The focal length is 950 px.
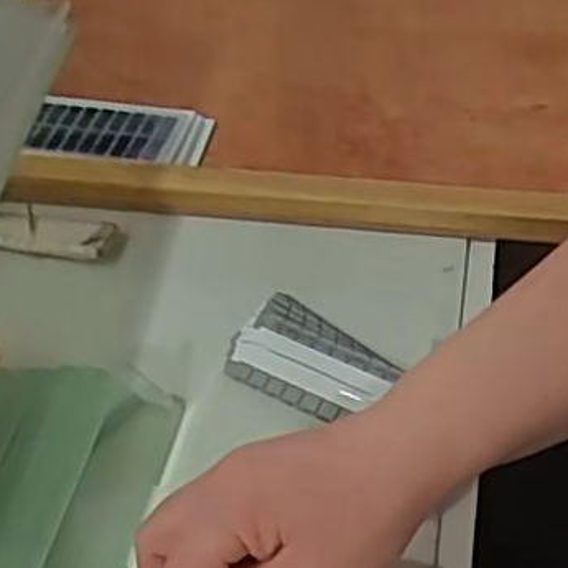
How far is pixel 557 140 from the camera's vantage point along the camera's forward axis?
55.1cm

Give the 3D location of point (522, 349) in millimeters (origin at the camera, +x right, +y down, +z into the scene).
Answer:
(90, 25, 348)

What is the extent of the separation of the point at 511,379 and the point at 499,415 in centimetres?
1.4

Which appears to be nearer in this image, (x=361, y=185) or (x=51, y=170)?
(x=361, y=185)

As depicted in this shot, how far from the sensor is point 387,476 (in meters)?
0.337

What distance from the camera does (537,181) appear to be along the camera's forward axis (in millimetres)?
530

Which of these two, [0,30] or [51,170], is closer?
[0,30]

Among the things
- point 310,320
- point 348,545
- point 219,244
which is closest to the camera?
point 348,545

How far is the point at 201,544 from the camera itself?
34.6 cm

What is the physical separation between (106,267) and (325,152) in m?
0.145

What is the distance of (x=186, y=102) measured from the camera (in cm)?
62.7

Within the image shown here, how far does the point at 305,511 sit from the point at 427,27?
40.2 centimetres

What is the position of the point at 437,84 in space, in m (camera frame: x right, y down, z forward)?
(0.098, -0.127, 0.604)

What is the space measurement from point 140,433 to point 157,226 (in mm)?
135

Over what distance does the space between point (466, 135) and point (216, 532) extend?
325 mm

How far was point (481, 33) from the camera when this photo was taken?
24.64 inches

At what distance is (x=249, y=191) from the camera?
554 millimetres

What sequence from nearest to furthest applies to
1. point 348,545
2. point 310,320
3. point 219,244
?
point 348,545, point 310,320, point 219,244

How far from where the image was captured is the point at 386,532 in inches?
13.29

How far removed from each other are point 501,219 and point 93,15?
342 mm

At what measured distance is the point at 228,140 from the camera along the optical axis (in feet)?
1.962

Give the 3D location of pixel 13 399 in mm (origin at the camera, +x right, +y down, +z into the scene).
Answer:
(-122, 54, 456)

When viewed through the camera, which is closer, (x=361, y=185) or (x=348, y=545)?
(x=348, y=545)
